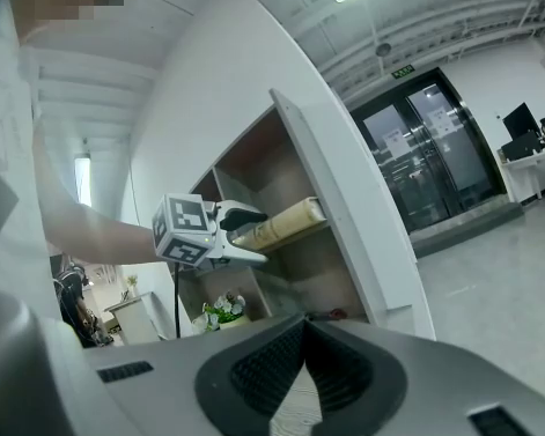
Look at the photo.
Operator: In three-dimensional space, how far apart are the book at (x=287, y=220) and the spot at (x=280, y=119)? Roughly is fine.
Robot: roughly 258 mm
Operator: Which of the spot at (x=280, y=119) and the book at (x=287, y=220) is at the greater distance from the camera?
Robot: the spot at (x=280, y=119)
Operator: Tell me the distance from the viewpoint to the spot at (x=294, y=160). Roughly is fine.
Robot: roughly 482 mm
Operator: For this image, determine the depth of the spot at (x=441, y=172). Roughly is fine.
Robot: roughly 1918 mm
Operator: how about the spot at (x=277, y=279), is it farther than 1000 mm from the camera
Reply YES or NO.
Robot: NO
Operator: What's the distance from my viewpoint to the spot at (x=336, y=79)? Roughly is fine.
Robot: roughly 1993 mm
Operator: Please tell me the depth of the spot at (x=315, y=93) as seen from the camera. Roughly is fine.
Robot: roughly 429 mm
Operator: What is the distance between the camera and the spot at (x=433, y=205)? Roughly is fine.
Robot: roughly 2042 mm
